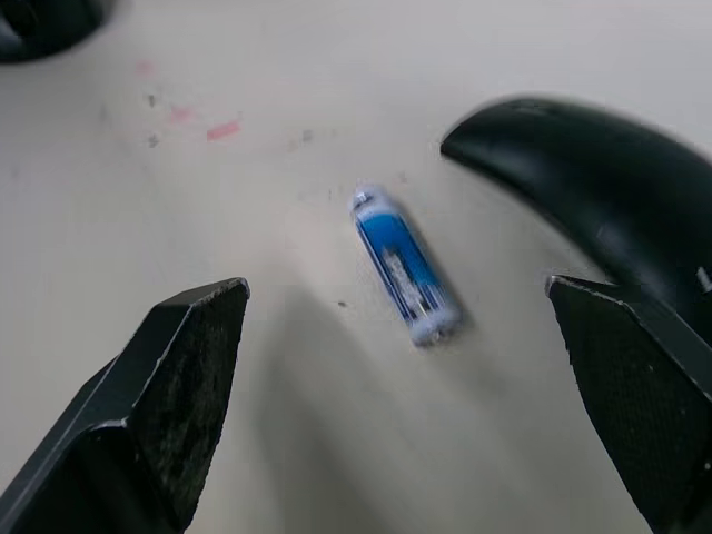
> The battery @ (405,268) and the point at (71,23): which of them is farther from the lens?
That's the point at (71,23).
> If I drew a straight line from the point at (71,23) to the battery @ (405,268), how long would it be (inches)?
About 7.0 in apart.
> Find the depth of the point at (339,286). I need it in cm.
Approximately 12.4 cm.
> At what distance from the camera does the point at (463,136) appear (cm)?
Around 14.9 cm.
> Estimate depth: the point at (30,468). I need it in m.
0.052 m or so.
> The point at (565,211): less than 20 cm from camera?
Yep.
